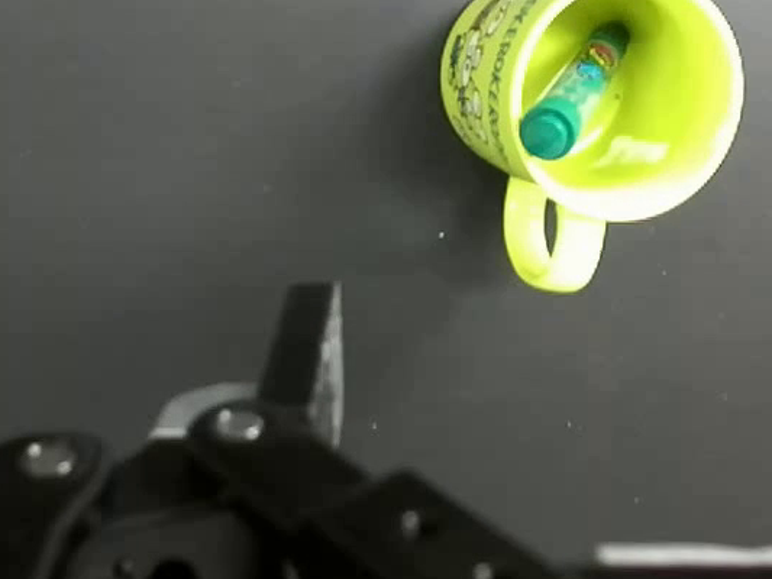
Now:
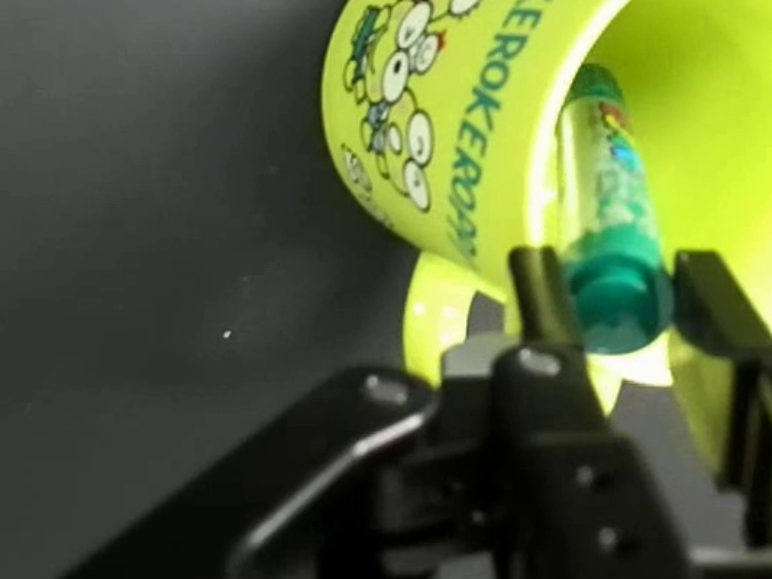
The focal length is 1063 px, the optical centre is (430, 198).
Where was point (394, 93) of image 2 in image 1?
[466, 81]
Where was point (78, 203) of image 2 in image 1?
[326, 166]
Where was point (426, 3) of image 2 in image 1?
[478, 30]
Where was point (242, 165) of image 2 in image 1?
[412, 135]
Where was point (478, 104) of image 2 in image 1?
[494, 81]
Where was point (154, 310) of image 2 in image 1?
[375, 222]
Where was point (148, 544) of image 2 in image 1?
on the gripper
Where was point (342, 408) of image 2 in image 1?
on the gripper
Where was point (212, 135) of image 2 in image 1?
[392, 120]
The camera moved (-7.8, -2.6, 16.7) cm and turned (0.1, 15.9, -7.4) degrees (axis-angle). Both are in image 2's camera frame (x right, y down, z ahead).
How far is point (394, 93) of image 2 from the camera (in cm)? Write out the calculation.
Same point in image 1: (466, 81)
Lens distortion: small
Corrected for the turn = (466, 81) rotated by (-0.1, -15.9, 7.4) degrees = (182, 66)
Parallax in x = 182 - 394 = -212 px
Pixels from centre = 182 - 430 = -248 px
Depth = (focal length * move right - pixels from centre * move ahead) / parallax = (1063 * (-7.8) - (-248) * 16.7) / (-212) = (-8291.4 - (-4141.6)) / (-212) = -4149.8 / (-212) = 19.6 cm
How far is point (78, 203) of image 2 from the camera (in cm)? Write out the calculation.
Same point in image 1: (326, 166)
Lens distortion: small
Corrected for the turn = (326, 166) rotated by (-0.1, -15.9, 7.4) degrees = (18, 132)
Parallax in y = 132 - 203 = -71 px
Pixels from centre = 132 - 198 = -66 px
Depth = (focal length * move down - pixels from centre * move ahead) / parallax = (1063 * (-2.6) - (-66) * 16.7) / (-71) = (-2763.8 - (-1102.2)) / (-71) = -1661.6 / (-71) = 23.4 cm
